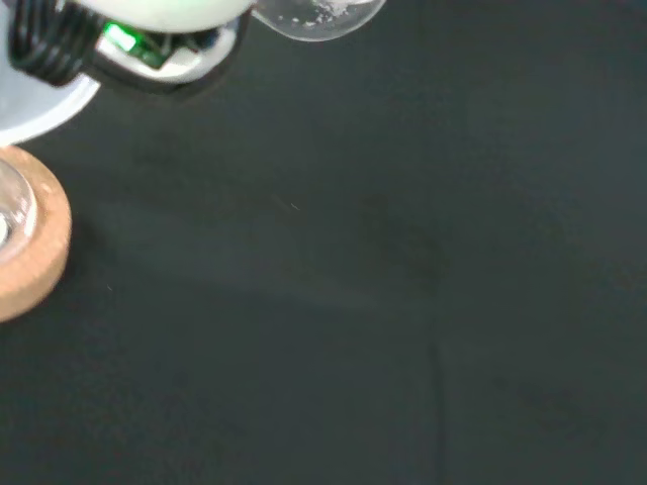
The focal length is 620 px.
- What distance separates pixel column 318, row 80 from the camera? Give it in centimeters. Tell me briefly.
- The range from the camera to pixel column 318, row 80 is 42.8 cm.
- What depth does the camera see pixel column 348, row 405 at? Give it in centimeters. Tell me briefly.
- The depth of pixel column 348, row 405 is 33.3 cm.
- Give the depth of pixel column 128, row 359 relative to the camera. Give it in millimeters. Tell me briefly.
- The distance from the camera to pixel column 128, row 359 is 298 mm.
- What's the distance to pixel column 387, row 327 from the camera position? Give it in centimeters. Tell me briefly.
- From the viewpoint of this photo, pixel column 387, row 327 is 36.4 cm away.
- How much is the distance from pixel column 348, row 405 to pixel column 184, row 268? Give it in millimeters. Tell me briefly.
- Taking depth into account, pixel column 348, row 405 and pixel column 184, row 268 are 115 mm apart.
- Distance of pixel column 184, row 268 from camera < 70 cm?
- yes
